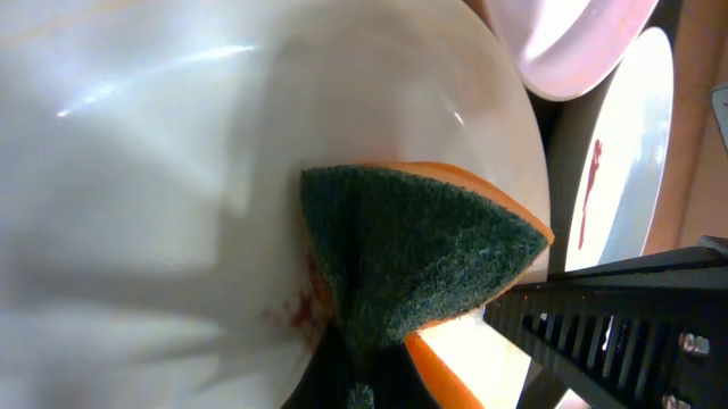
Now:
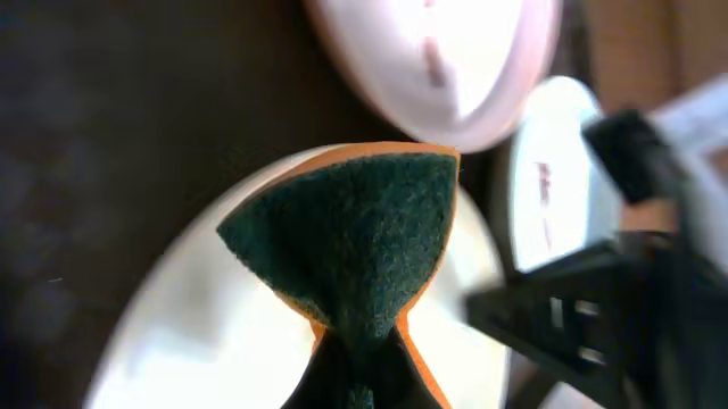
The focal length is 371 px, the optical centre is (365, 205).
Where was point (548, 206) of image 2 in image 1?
[590, 192]
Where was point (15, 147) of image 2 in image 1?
out of view
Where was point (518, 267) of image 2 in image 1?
[562, 268]
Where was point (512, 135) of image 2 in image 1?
[591, 92]
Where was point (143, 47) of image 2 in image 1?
out of view
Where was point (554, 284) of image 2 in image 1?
[636, 309]
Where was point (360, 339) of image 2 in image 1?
on the gripper
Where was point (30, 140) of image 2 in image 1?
out of view
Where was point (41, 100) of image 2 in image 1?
out of view
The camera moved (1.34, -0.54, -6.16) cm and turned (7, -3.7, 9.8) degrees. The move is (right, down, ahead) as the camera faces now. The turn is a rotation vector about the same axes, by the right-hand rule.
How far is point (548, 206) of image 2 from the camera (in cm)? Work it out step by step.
In image 1: (590, 192)
Lens distortion: small
Corrected for the turn = (590, 192) rotated by (-7, 3.7, -9.8) degrees = (621, 196)
Parallax in x = 621 − 548 = 73 px
Pixels from centre = 621 − 365 = 256 px
Depth = (focal length × move right − pixels from centre × move ahead) / parallax = (371 × 1.34 − 256 × (-6.16)) / 73 = (497.14 − (-1576.96)) / 73 = 2074.1 / 73 = 28.4 cm
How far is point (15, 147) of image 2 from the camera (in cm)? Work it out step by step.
In image 1: out of view, so can't triangulate
Depth by eye ≈ 9.4 cm
